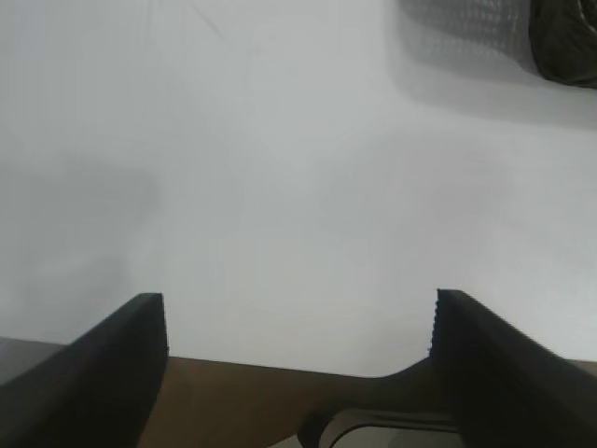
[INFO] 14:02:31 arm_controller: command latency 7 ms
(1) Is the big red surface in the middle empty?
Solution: It's empty, but white, not red.
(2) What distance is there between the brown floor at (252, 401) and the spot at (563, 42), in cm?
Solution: 28 centimetres
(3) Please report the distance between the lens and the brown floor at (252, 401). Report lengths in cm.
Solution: 29 centimetres
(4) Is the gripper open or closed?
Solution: Open.
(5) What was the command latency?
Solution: 7 ms
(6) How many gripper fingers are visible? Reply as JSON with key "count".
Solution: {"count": 2}
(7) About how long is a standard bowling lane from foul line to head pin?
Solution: About 18 metres (60 feet).
